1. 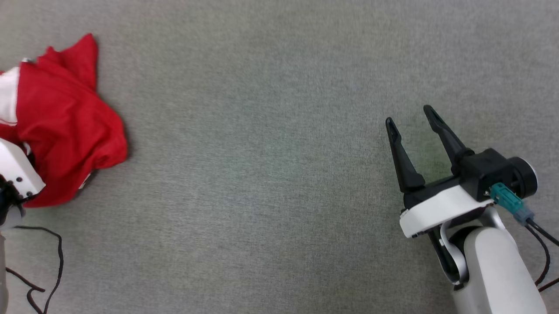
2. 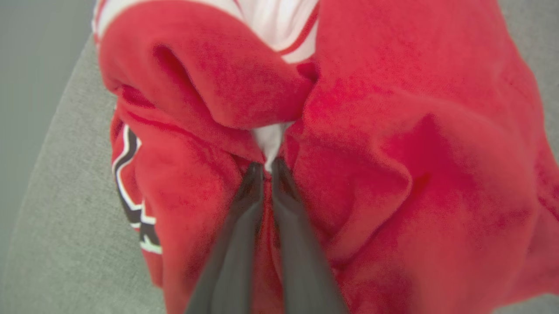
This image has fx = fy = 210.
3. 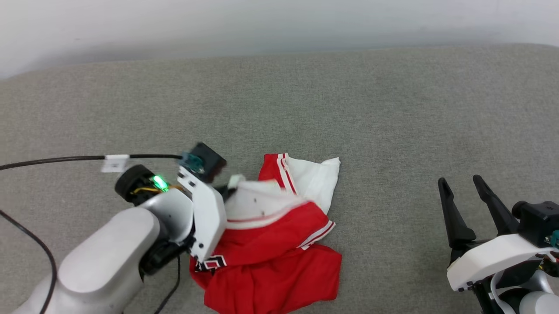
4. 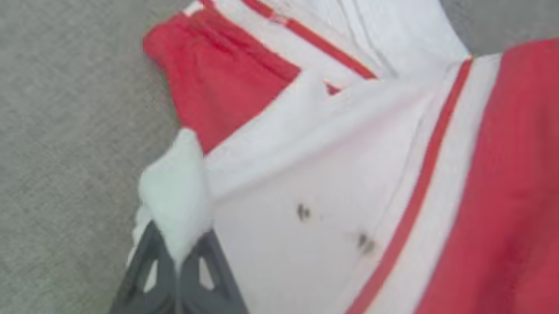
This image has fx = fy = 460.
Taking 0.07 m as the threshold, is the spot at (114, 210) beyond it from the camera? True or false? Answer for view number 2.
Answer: true
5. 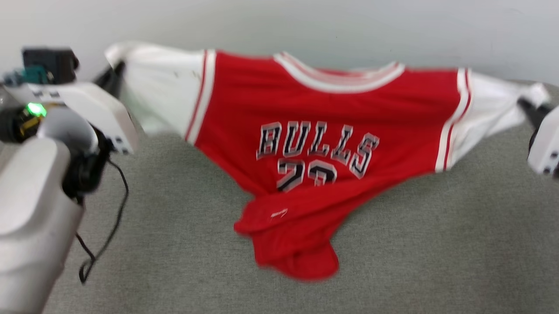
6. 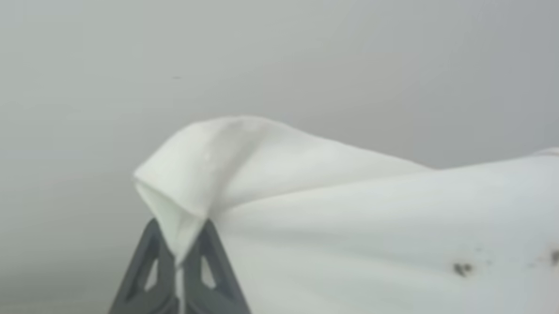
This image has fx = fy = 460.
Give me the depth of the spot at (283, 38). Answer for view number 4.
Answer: roughly 0.186 m
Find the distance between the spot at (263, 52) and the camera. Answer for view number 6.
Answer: roughly 0.462 m
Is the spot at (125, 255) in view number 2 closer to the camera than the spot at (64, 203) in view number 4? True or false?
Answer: true
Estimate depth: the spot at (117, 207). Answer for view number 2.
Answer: roughly 0.132 m
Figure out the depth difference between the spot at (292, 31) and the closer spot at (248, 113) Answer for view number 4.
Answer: roughly 0.025 m
